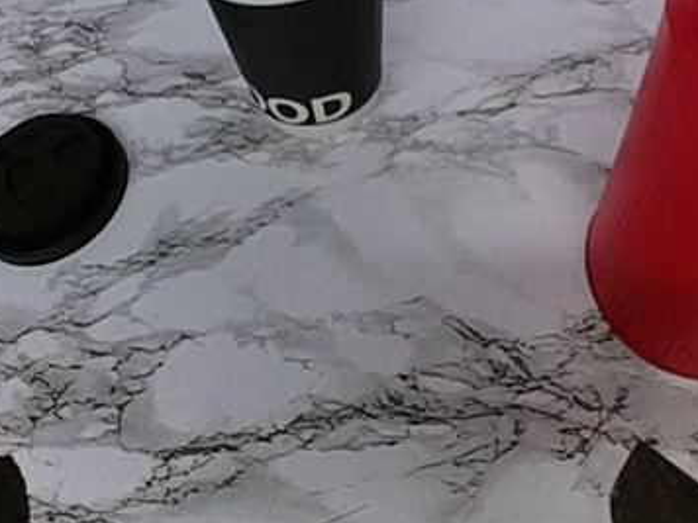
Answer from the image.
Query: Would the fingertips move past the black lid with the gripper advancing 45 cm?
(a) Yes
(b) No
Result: a
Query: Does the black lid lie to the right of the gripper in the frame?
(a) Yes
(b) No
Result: b
